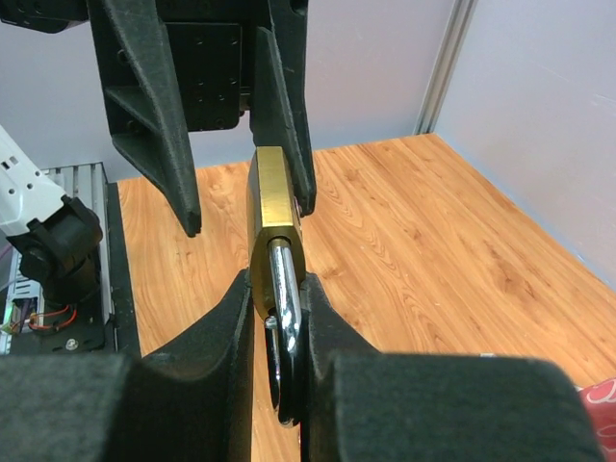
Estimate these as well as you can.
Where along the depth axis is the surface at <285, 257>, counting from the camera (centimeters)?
11 cm
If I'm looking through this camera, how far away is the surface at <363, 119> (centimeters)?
93 cm
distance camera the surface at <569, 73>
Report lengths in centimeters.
67 cm
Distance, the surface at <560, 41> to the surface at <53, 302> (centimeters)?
85 cm
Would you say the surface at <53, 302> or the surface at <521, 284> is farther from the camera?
the surface at <521, 284>
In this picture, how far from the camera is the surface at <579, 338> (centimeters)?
59 cm
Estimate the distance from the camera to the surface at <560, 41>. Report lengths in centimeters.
67 cm
